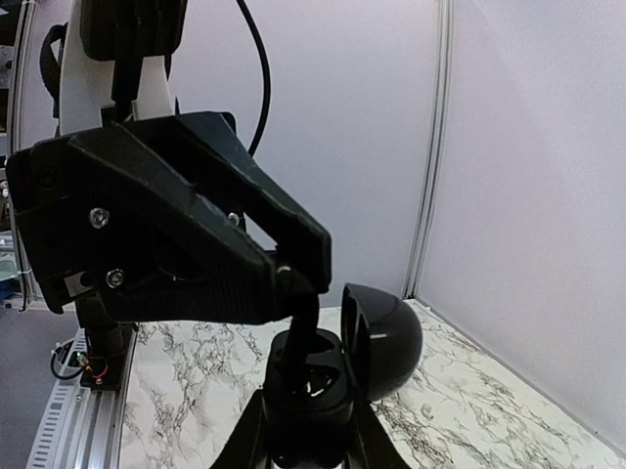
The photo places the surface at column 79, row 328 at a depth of fifty-six centimetres.
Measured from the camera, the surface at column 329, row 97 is seventy-four centimetres away.
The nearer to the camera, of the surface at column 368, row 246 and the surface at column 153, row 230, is the surface at column 153, row 230.
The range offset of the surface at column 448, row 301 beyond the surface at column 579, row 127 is thirty-six centimetres.
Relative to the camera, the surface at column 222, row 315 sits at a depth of eight centimetres.
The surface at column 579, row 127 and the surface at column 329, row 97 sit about fifty-five centimetres from each other.
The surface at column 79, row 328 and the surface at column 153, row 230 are sixty-four centimetres apart.
